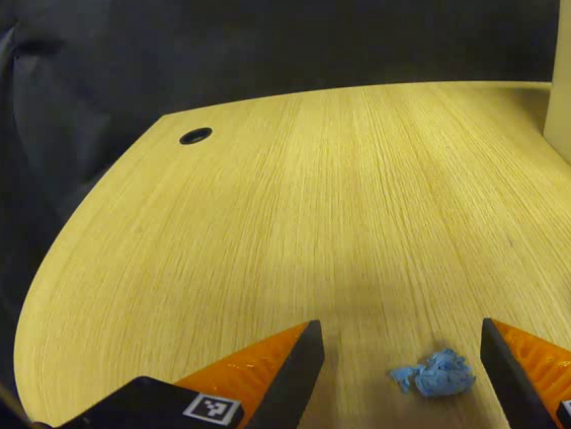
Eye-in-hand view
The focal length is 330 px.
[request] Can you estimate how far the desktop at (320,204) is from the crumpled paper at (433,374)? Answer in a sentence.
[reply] The crumpled paper at (433,374) and the desktop at (320,204) sit about 195 millimeters from each other.
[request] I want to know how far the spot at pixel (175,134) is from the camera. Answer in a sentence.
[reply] From the viewpoint of this photo, the spot at pixel (175,134) is 513 millimeters away.
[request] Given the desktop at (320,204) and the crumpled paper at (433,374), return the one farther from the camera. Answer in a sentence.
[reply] Between the crumpled paper at (433,374) and the desktop at (320,204), the one that lies farther from the camera is the desktop.
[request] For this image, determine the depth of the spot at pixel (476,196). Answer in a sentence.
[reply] The camera is separated from the spot at pixel (476,196) by 256 millimeters.
